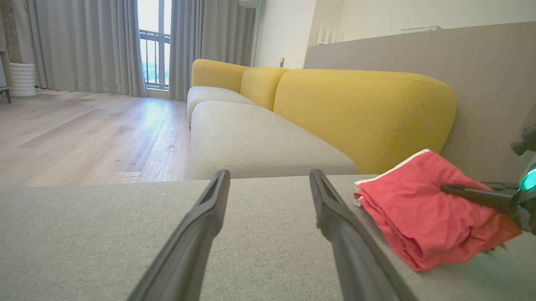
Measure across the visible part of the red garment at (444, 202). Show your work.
True size ≈ 14.9 cm
Edges: (389, 244), (474, 180)
Apparent size = sqrt((474 - 389)^2 + (244 - 180)^2) = 106 px
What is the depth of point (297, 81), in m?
1.32
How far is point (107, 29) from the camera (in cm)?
268.0
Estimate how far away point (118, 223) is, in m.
0.25
